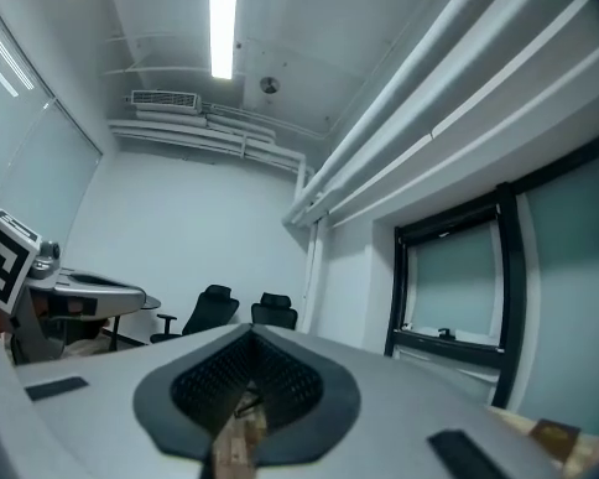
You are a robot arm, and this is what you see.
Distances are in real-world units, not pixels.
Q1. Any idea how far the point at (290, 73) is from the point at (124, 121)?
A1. It's about 2.18m.

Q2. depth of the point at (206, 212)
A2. Around 2.19m.

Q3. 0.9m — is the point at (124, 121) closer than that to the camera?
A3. No

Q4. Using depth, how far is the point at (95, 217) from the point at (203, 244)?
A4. Best guess: 1.64m.

